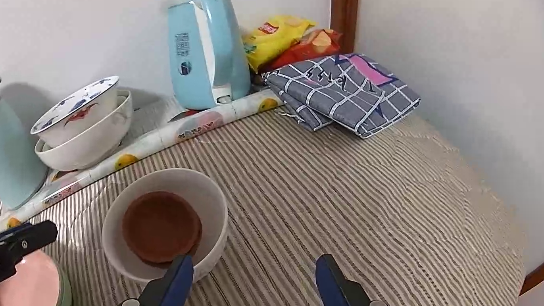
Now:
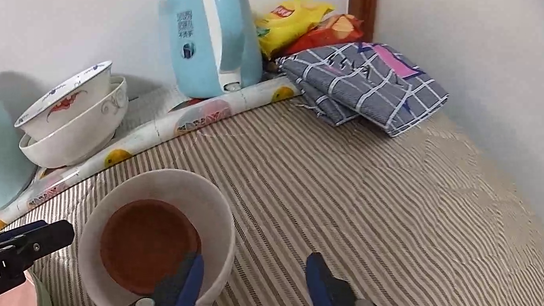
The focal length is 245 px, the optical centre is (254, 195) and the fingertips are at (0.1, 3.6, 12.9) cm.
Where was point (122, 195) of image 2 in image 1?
[136, 189]
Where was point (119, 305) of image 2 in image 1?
[138, 273]
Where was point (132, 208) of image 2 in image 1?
[146, 198]
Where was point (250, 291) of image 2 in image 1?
[241, 263]
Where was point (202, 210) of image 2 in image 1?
[202, 200]
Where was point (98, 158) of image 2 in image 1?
[109, 162]
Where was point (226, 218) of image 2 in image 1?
[222, 206]
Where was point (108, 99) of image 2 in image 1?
[118, 110]
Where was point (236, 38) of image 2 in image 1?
[226, 56]
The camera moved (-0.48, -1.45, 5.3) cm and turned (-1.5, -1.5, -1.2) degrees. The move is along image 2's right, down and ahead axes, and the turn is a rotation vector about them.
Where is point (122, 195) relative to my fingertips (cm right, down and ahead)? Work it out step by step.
Same point in image 1: (136, 189)
Lens distortion: too large to triangulate
Depth ≈ 18.2 cm
Right of the camera ≈ -11.0 cm
Down from the camera ≈ 0.0 cm
Offset = (right, down, depth) − fingertips = (-11.0, 0.0, 18.2) − (0.1, 3.6, 12.9) = (-11.1, -3.6, 5.3) cm
Between the fingers? no
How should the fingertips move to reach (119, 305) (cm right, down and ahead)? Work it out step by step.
Same point in image 1: (138, 273)
Lens distortion: too large to triangulate
Depth ≈ 13.4 cm
Right of the camera ≈ -9.1 cm
Down from the camera ≈ 7.4 cm
Offset = (right, down, depth) − fingertips = (-9.1, 7.4, 13.4) − (0.1, 3.6, 12.9) = (-9.2, 3.8, 0.5) cm
Between the fingers? no
